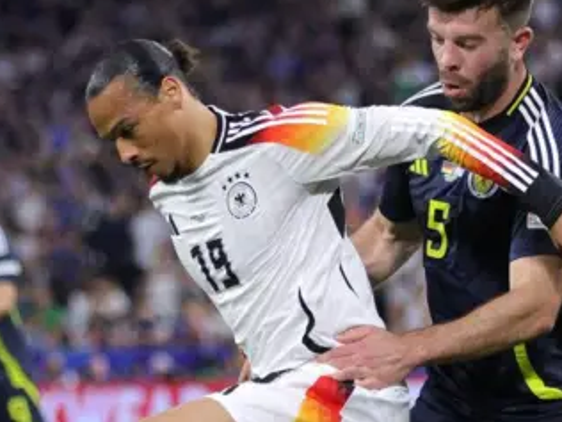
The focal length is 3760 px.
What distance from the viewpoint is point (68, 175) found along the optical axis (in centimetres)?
4471

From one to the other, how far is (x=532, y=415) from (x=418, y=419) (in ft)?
2.01

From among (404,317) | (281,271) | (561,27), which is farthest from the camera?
(561,27)

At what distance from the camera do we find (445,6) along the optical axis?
422 inches

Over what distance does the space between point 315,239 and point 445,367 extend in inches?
60.6

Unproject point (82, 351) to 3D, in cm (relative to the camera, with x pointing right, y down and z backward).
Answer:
(-200, 142, -3802)

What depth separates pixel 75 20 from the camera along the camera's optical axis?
50.7m

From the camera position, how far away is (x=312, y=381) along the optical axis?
33.3ft

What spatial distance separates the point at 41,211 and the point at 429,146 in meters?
33.6

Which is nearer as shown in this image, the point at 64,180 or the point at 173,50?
the point at 173,50

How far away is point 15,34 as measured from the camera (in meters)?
50.8

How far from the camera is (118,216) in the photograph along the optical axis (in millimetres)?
41438

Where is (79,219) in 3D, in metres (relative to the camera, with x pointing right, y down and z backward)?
(-2.33, 0.10, -43.55)

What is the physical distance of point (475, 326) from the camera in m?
10.5

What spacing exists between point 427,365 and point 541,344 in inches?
19.1

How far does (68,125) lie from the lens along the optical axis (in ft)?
152

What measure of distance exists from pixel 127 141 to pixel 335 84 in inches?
1388

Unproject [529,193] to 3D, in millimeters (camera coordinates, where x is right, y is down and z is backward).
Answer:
(680, -49, -10307)

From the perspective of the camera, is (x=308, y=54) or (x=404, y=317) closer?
(x=404, y=317)

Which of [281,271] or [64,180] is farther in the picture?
[64,180]

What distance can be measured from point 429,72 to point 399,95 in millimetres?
512

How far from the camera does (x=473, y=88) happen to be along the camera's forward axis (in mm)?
10852

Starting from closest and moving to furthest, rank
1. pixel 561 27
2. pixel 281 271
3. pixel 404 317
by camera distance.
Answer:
pixel 281 271, pixel 404 317, pixel 561 27
